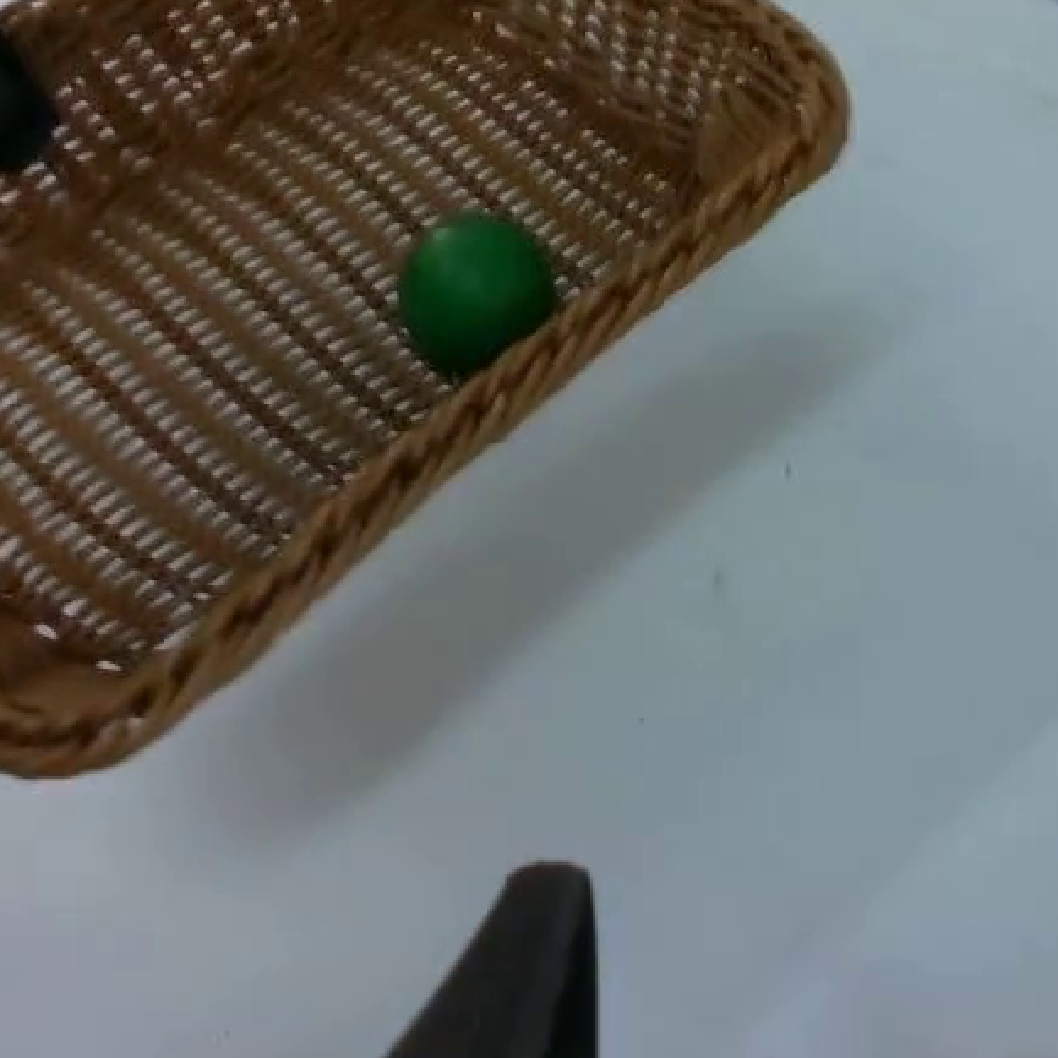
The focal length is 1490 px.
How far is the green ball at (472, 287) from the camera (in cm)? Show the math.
Physical size ≈ 4.6 cm
Opposite edges: (410, 334), (534, 242)
Size in the image = sqrt((534 - 410)^2 + (334 - 242)^2) = 154 px
Distance = focal length * physical size / size in the image = 1490 * 4.6 / 154 = 44.5 cm
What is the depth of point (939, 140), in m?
0.702
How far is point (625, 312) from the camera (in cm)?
39.1
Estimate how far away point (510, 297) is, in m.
0.434
